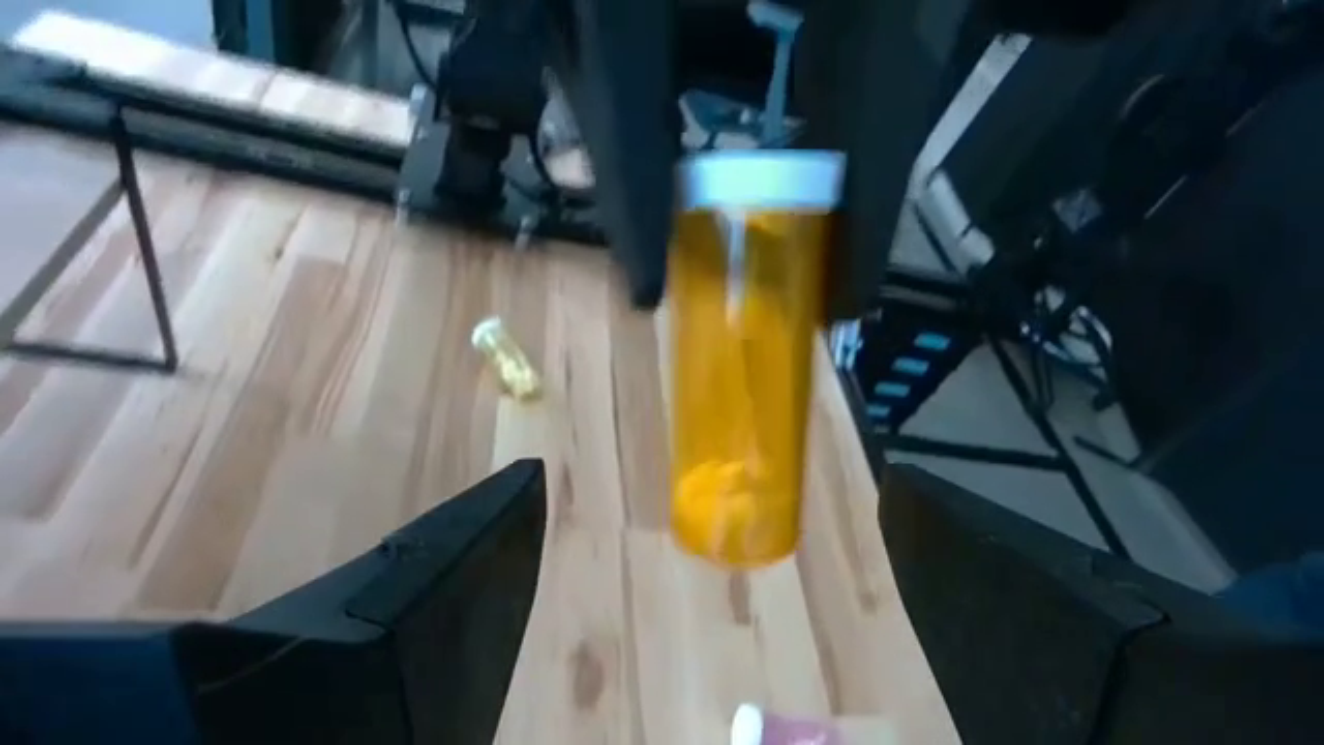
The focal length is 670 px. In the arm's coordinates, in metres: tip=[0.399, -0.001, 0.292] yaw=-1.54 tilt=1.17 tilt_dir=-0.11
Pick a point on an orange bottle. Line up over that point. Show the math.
Orange bottle: at (739, 354)
Spot straight below the gripper: (728, 495)
Offset right in the image ~ -0.006 m
Offset up in the image ~ 0.010 m
Image right, in the arm's axes = (cos(yaw), sin(yaw)) = (cos(-1.54), sin(-1.54)) = (0.031, -1.000)
Image up, in the arm's axes = (-sin(yaw), cos(yaw)) = (1.000, 0.031)
Move = offset right * image right + offset up * image up = -0.006 * (0.031, -1.000) + 0.010 * (1.000, 0.031) = (0.010, 0.006) m
Target = tip + move = (0.399, -0.001) + (0.010, 0.006) = (0.409, 0.005) m
Length of the move = sqrt(0.010**2 + 0.006**2) = 0.012 m
Lined up to begin with (within 0.02 m)? 0.012 < 0.02, so yes
